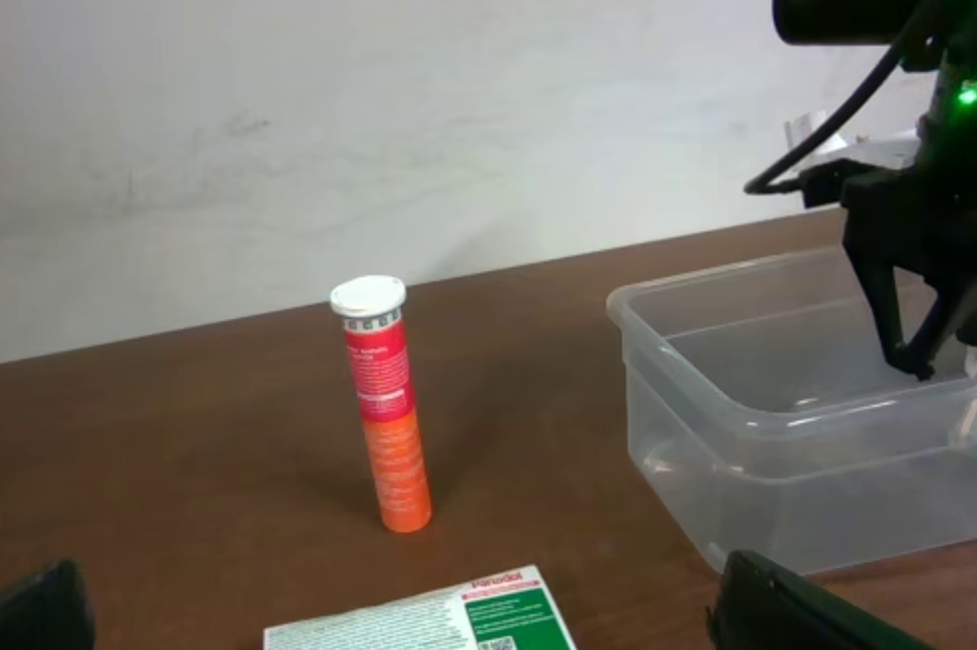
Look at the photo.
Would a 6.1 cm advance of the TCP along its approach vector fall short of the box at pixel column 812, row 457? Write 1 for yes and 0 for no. 1
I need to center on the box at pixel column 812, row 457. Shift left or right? Right, I think.
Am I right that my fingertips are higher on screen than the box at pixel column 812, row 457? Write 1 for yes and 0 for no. 0.
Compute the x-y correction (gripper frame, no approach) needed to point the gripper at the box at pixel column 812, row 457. Move the gripper 15.2 cm right and 6.7 cm down.
